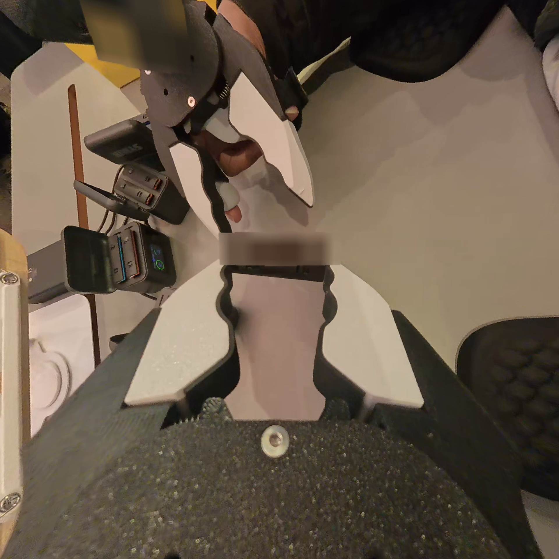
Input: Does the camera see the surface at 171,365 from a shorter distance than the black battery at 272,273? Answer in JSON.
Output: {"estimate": true}
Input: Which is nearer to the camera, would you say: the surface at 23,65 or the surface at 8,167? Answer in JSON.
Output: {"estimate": "surface at 23,65"}
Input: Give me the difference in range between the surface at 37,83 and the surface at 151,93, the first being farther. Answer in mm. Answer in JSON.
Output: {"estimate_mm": 301}
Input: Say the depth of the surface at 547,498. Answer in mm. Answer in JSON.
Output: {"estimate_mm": 166}
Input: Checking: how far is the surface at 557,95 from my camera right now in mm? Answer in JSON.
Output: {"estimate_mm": 208}
